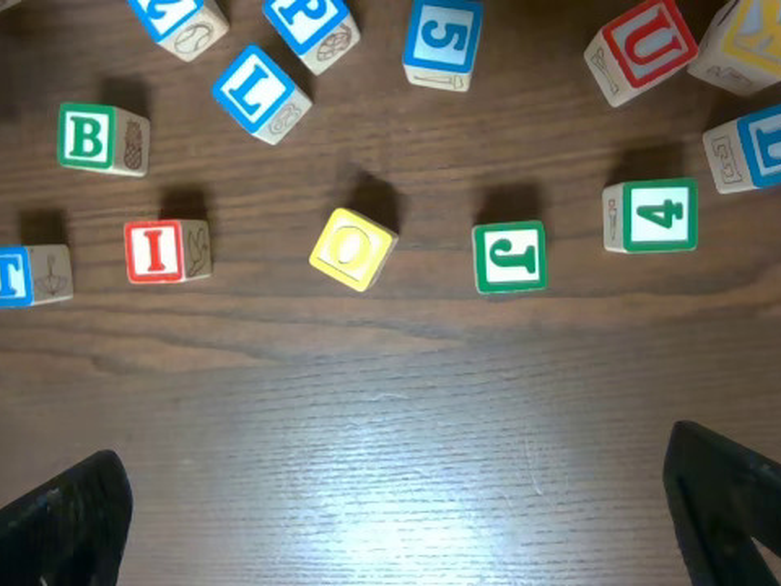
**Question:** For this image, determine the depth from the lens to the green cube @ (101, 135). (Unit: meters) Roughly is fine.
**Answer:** About 0.25 meters

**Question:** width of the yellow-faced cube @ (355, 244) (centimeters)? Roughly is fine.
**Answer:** About 3 centimeters

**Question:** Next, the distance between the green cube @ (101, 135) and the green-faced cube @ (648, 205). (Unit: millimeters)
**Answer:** About 251 millimeters

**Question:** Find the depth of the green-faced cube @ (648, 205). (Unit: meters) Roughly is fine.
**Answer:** About 0.22 meters

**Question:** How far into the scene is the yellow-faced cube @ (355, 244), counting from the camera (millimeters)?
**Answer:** About 240 millimeters

